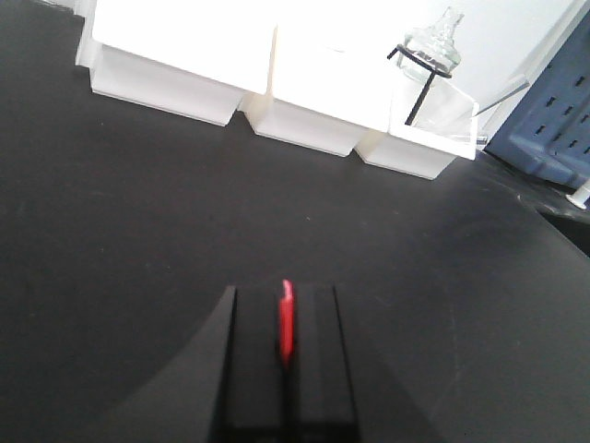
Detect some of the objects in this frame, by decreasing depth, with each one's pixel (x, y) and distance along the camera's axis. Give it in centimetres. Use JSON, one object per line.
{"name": "blue plastic crate", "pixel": [547, 137], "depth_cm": 98.0}
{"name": "white plastic bin", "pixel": [444, 129], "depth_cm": 62.5}
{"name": "clear glass flask", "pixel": [433, 44], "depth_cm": 55.6}
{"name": "black metal ring stand", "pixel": [433, 70], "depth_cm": 55.4}

